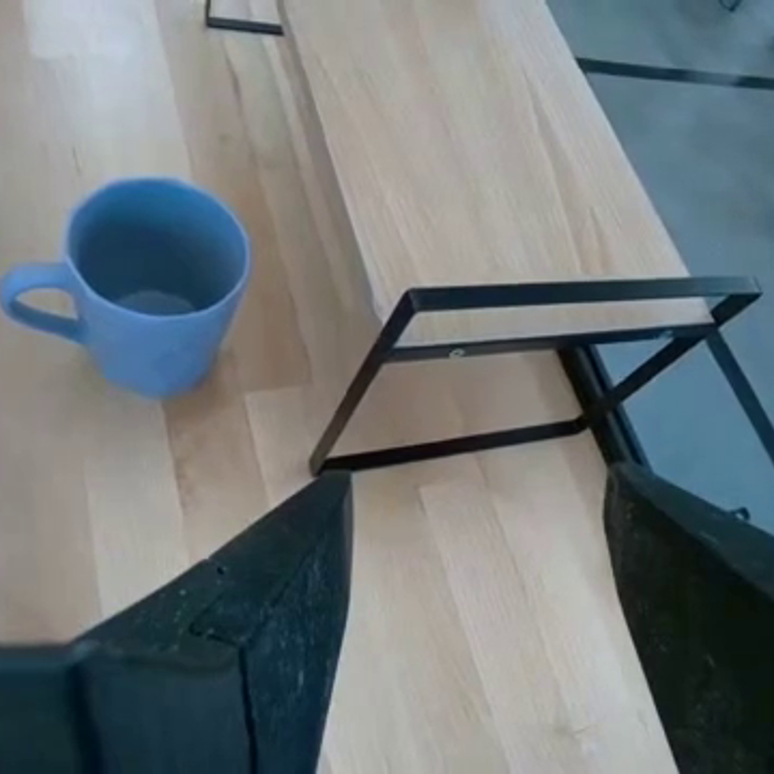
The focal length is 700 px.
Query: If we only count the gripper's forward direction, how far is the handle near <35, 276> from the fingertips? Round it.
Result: 23 cm
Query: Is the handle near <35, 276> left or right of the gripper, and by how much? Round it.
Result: left: 19 cm
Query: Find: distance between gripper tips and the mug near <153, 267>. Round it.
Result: 35 cm
